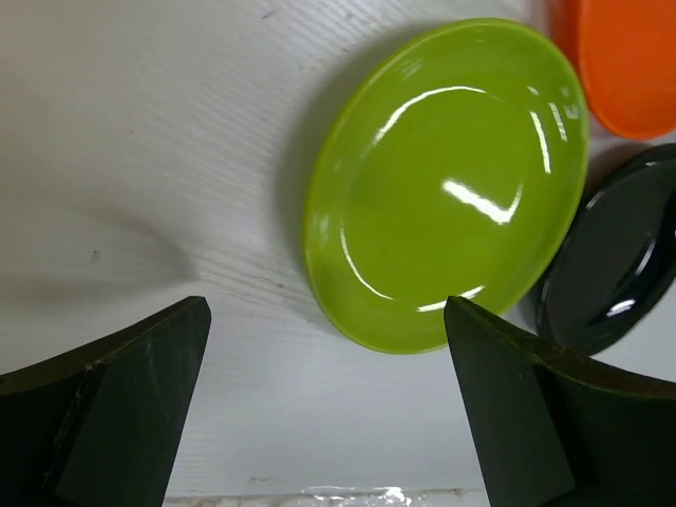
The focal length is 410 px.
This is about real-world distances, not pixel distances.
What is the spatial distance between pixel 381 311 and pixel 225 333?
2.91 inches

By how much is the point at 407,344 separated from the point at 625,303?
0.198m

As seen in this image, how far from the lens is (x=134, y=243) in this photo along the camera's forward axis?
14.5 centimetres

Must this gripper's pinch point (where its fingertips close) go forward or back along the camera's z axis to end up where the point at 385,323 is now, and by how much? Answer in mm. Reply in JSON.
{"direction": "forward", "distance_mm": 53}

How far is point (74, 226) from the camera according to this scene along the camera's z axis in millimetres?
135

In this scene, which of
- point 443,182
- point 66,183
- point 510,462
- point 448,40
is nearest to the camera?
point 510,462

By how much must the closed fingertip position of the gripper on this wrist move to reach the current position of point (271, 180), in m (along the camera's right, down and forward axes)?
(-0.020, -0.046, 0.008)

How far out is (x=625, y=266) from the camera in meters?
0.287

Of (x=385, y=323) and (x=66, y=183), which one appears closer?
(x=66, y=183)

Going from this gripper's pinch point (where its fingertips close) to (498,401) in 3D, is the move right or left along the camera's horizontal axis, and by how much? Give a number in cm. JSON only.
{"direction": "right", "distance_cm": 4.4}

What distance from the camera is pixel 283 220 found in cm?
16.7

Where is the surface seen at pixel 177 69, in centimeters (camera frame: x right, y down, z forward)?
(-5.1, -6.0, 12.9)

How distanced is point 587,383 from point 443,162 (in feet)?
0.435

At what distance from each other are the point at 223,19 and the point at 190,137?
0.126ft

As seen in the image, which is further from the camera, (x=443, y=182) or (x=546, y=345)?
(x=443, y=182)

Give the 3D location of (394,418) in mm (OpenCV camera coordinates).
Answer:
(33, 99, 256)

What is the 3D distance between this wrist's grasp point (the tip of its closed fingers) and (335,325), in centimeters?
3.6

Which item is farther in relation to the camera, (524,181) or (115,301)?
(524,181)

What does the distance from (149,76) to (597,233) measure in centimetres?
26.0

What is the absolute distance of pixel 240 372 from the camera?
7.45 inches

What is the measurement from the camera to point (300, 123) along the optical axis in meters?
0.153

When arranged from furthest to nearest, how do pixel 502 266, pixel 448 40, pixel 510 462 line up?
pixel 502 266, pixel 448 40, pixel 510 462

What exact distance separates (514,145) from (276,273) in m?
0.127

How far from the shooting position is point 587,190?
0.237m

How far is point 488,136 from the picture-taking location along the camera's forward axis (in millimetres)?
188

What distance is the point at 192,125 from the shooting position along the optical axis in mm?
138

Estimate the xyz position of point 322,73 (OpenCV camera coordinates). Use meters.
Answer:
(-0.007, -0.067, 0.149)
